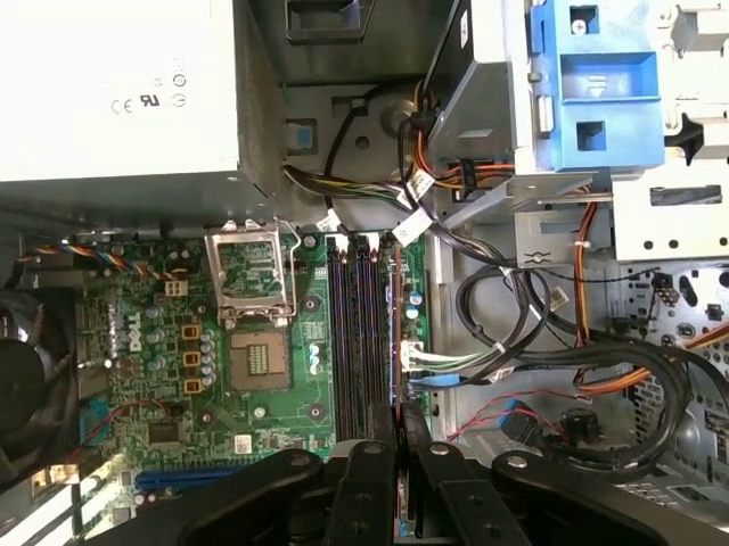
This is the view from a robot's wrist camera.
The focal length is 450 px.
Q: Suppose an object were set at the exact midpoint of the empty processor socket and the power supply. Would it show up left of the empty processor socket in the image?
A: yes
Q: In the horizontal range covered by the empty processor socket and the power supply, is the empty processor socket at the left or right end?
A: right
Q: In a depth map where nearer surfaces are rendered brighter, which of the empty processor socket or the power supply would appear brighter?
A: the power supply
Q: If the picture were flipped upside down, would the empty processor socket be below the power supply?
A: no
